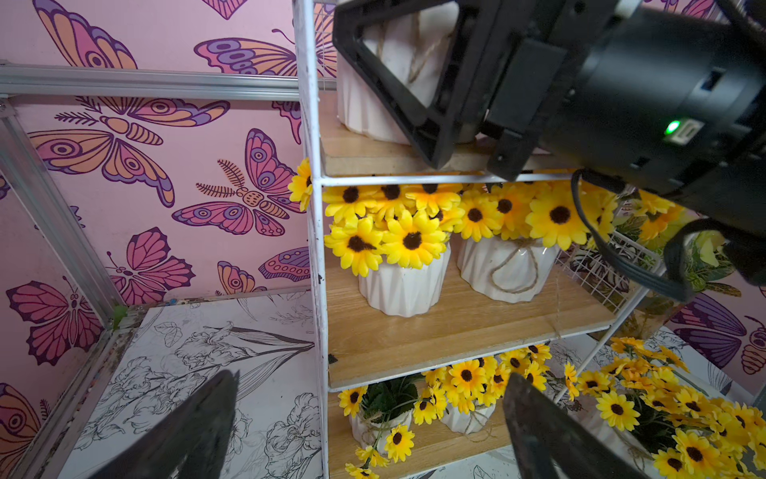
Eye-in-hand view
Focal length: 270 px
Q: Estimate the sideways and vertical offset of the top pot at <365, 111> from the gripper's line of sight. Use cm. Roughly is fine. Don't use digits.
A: Zero centimetres left / eight centimetres up.
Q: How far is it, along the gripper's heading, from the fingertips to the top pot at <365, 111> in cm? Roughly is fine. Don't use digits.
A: Nine centimetres.
